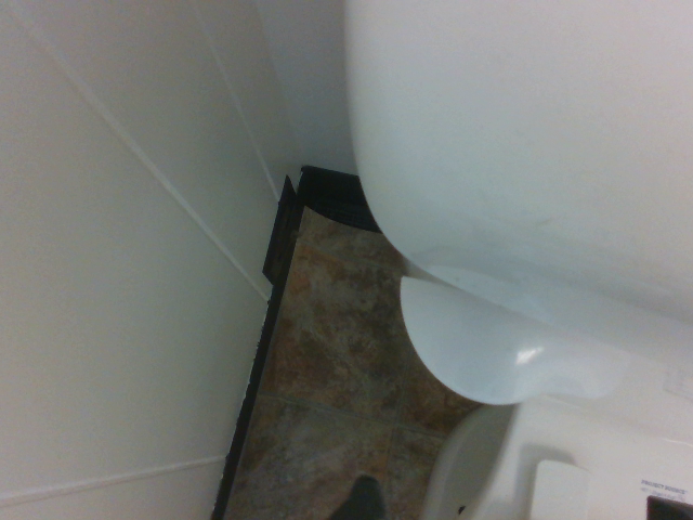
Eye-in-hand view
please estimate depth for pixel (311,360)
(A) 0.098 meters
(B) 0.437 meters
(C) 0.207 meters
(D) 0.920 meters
D
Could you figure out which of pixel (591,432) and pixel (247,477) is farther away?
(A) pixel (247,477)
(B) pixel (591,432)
A
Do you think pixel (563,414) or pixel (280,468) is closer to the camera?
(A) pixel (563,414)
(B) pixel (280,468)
A
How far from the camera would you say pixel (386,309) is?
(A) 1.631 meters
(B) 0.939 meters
B
